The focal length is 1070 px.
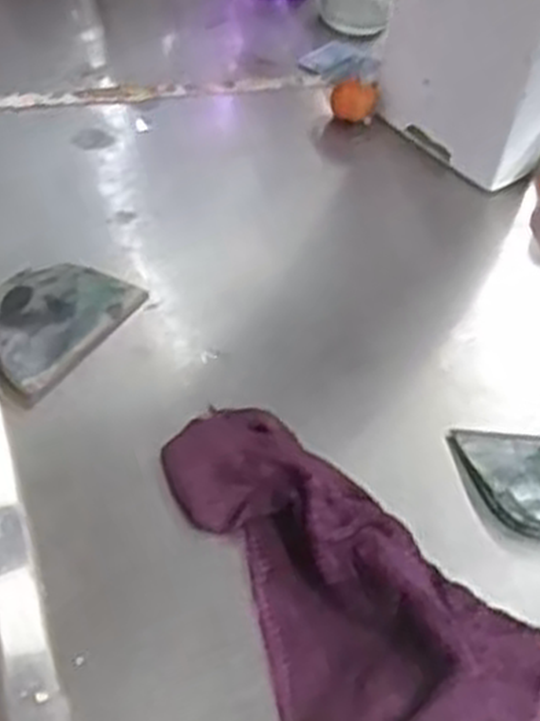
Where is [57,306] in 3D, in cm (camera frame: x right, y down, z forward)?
(-10.5, -2.6, 52.8)

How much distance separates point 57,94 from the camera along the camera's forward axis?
672mm

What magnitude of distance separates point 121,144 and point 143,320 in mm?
158

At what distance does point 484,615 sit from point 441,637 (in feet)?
0.155

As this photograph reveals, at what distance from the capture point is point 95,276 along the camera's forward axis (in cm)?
55.0

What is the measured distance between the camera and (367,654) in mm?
414

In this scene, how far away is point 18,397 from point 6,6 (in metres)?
0.399

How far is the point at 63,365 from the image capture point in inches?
20.05

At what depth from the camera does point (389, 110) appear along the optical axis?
2.249ft

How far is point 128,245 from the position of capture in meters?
0.582

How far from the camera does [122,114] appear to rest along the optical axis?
669 millimetres

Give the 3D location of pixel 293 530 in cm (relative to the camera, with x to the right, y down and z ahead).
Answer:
(1.0, 7.1, 44.7)

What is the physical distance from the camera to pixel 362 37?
77.8 centimetres

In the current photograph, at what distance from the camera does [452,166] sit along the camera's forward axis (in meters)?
0.665

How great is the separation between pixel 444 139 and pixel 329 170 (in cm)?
7.3

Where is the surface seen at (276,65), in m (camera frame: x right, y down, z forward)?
(0.005, -0.199, 0.724)
